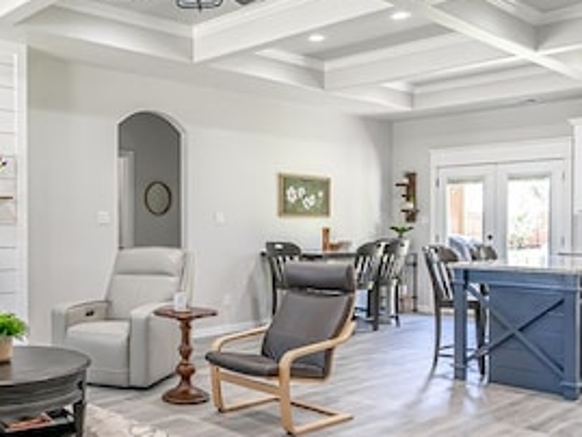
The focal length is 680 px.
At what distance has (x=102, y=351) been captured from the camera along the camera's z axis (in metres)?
4.85

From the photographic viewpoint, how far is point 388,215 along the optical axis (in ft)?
33.0

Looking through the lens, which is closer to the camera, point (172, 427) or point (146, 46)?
point (172, 427)

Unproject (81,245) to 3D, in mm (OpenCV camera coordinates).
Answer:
(-1990, 256, 6181)

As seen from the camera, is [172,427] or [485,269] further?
[485,269]

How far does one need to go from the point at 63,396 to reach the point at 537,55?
4971mm

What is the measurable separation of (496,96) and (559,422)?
15.4 ft

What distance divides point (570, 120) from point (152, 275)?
541cm

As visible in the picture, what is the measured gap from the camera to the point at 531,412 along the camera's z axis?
4680mm

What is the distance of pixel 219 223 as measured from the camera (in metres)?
7.56

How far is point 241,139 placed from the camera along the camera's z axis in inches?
308

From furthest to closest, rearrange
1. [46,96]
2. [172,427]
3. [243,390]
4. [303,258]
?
1. [303,258]
2. [46,96]
3. [243,390]
4. [172,427]

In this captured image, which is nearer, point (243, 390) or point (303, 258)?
point (243, 390)

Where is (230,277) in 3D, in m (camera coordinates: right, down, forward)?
(-0.72, 0.69, 7.71)

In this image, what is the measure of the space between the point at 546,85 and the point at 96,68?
15.9 feet

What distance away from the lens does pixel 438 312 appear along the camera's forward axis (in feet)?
19.8

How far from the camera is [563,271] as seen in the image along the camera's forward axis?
4.97 metres

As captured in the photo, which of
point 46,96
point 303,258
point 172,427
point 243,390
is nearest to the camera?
point 172,427

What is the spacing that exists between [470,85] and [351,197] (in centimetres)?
209

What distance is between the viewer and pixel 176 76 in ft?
22.4

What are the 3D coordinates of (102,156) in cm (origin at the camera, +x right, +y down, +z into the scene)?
(-182, -59, 636)

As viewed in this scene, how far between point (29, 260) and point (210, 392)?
6.89 ft

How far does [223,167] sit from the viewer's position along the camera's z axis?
7.62 m
